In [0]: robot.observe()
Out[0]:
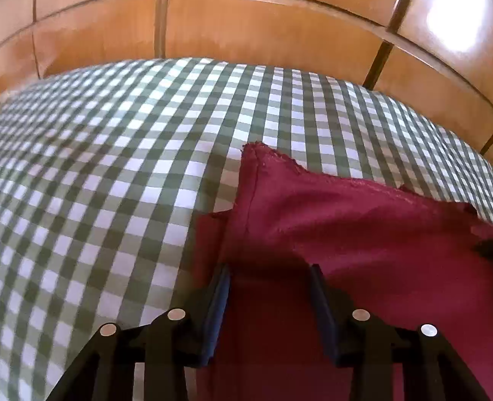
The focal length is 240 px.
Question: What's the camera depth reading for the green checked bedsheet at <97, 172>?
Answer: It's 6.7 inches away.

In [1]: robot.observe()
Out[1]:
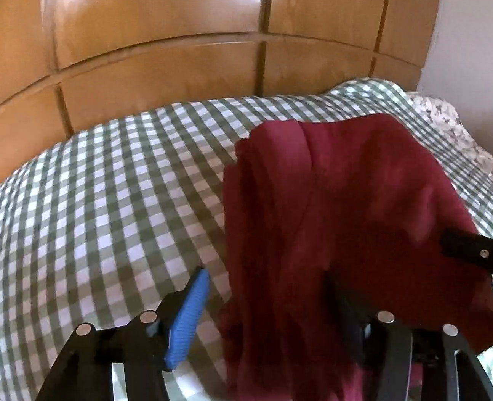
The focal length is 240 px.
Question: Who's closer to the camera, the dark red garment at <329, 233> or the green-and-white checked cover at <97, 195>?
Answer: The dark red garment is closest.

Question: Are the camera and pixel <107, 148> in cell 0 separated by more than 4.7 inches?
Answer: Yep.

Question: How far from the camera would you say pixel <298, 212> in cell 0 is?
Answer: Estimated at 5.9 inches.

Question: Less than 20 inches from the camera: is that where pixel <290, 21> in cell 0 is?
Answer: Yep.

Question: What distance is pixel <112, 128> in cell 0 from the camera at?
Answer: I'd say 8.2 inches.

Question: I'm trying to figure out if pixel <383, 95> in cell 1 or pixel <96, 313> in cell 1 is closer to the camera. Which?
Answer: Looks like pixel <96, 313> in cell 1.

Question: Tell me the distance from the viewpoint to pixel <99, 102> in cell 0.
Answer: Close to 9.2 inches.

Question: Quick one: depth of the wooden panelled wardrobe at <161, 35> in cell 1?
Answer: Around 13.3 inches.

